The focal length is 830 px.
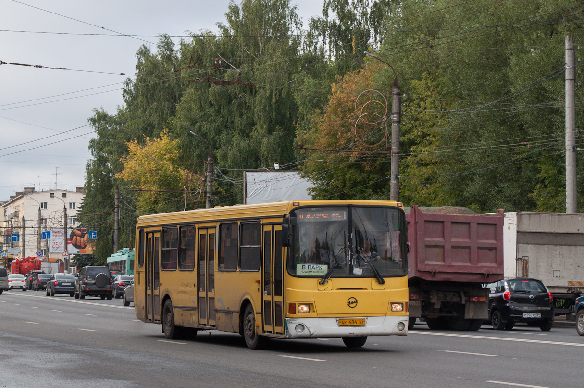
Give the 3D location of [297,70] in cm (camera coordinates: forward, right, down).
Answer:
(5838, 40, -863)

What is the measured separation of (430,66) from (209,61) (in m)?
19.5

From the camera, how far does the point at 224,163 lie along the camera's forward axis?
2375 inches

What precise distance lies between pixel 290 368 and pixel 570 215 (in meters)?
16.4

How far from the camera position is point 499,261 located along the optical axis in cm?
2105

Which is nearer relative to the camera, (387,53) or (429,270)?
(429,270)

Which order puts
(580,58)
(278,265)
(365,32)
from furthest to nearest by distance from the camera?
1. (365,32)
2. (580,58)
3. (278,265)

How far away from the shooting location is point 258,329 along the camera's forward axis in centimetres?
1489

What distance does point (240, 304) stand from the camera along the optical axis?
15531 mm

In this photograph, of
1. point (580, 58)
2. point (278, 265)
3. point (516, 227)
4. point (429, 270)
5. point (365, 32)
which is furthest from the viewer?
point (365, 32)

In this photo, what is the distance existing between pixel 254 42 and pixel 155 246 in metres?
43.3

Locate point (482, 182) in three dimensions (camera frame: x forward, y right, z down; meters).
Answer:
(40.06, 9.19, -0.56)

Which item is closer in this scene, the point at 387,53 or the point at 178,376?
the point at 178,376

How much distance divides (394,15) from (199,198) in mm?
21355

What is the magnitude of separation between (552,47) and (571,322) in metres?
13.0

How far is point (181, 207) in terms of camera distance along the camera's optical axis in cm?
6800

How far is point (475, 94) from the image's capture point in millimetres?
40719

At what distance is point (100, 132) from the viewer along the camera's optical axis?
76812mm

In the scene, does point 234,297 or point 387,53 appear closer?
point 234,297

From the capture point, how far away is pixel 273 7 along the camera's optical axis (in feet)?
200

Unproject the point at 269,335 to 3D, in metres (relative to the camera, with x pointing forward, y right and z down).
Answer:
(14.53, -0.39, 2.47)

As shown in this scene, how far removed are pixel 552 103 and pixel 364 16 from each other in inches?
1019

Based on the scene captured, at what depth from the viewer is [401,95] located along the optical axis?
130 feet
